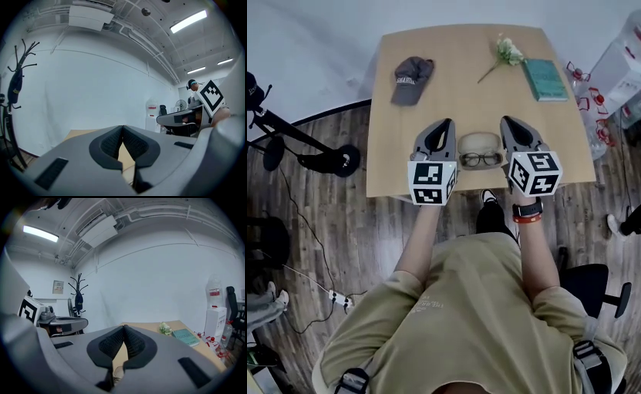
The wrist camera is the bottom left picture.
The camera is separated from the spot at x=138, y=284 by 1.13 metres.
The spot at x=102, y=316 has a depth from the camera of 1.49 metres.
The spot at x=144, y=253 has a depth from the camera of 1.11 metres.
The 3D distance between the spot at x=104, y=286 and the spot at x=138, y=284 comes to 0.90 metres.
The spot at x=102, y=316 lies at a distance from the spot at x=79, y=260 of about 2.98 metres.
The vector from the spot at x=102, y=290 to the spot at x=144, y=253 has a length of 1.40 metres.
